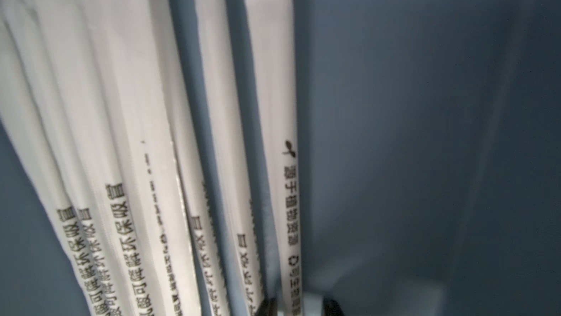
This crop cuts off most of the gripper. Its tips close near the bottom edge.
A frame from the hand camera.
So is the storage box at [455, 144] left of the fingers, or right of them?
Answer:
Looks like right.
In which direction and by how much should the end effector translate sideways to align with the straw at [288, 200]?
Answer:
Best guess: 0.006 m to the left.
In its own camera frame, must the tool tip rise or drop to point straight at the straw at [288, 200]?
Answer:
Camera frame says up.
